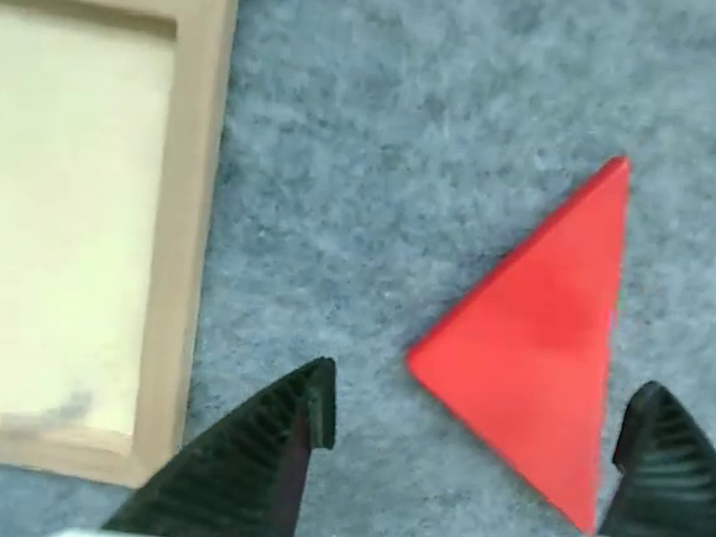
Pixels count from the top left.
<question>Find the depth of the lone triangle seen at column 543, row 344. No need to be exact.</question>
<answer>~5 inches</answer>
<question>Now find how far the surface at column 170, row 438 is from the lone triangle seen at column 543, row 344. No need to be exact.</question>
<answer>~4 inches</answer>
<question>Distance from camera to the surface at column 668, row 420: does it exceed 2 inches? Reply YES or NO.</question>
<answer>YES</answer>
<question>Estimate how far the surface at column 209, row 493 lies from the surface at column 339, row 168 in the physical scene. No need to be exact.</question>
<answer>~3 inches</answer>
<question>What's the depth to the surface at column 170, row 438? No need to be exact.</question>
<answer>~6 inches</answer>
<question>So how far away from us is the surface at column 681, row 218 in this picture? No need to be exact.</question>
<answer>~5 inches</answer>
